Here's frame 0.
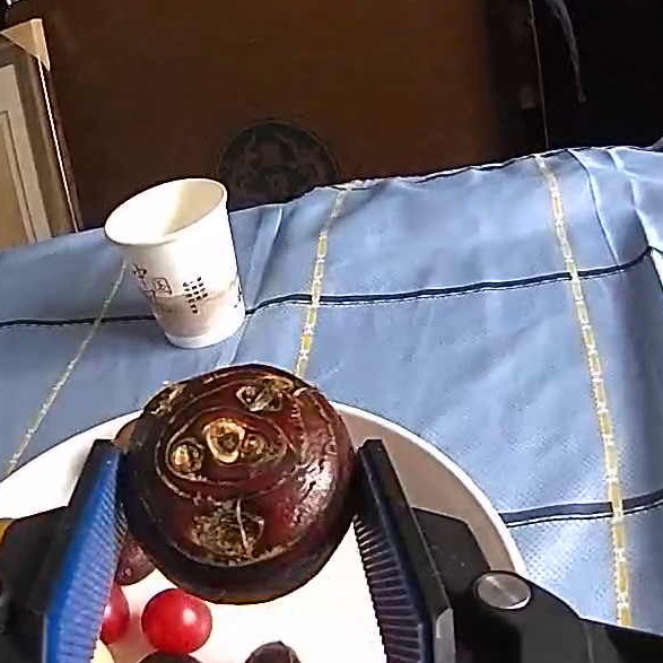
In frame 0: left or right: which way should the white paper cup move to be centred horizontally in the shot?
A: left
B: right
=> B: right
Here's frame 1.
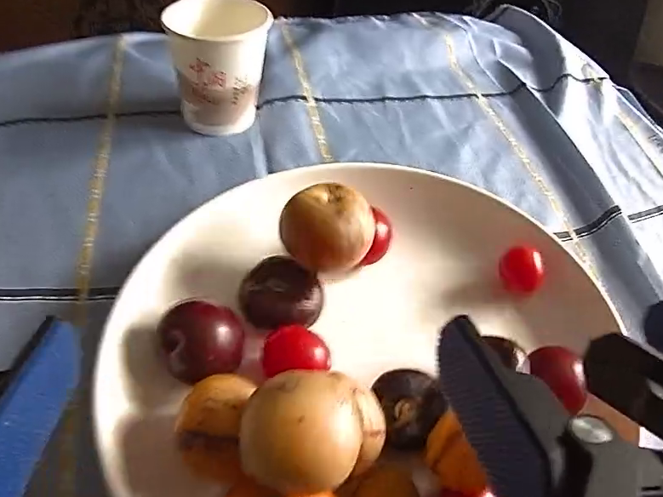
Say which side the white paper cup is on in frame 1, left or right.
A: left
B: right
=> A: left
